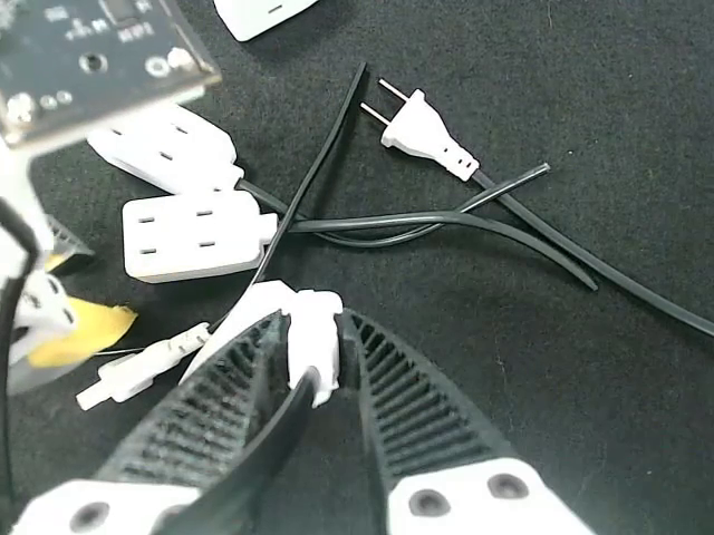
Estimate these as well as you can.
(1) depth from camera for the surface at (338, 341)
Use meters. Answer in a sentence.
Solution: The estimated depth of the surface at (338, 341) from the camera is 0.126 m.
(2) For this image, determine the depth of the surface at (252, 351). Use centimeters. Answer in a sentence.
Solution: The range from the camera to the surface at (252, 351) is 11.3 cm.
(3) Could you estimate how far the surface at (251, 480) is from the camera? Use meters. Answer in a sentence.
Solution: The surface at (251, 480) lies at roughly 0.085 m from the camera.
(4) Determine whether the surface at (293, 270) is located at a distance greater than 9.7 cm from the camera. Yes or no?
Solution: Yes.
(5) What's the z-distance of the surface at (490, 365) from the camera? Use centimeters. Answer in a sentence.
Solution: From the viewpoint of this photo, the surface at (490, 365) is 19.0 cm away.
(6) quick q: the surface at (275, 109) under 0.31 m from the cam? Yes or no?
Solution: Yes.
